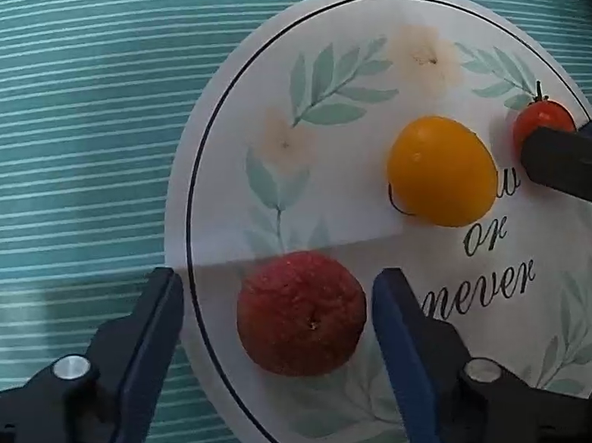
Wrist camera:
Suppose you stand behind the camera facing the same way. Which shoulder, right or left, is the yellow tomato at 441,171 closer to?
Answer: right
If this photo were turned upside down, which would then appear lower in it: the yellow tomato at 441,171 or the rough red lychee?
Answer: the yellow tomato
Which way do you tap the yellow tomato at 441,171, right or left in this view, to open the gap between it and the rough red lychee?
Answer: right
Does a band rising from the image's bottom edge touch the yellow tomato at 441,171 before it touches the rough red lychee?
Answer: no
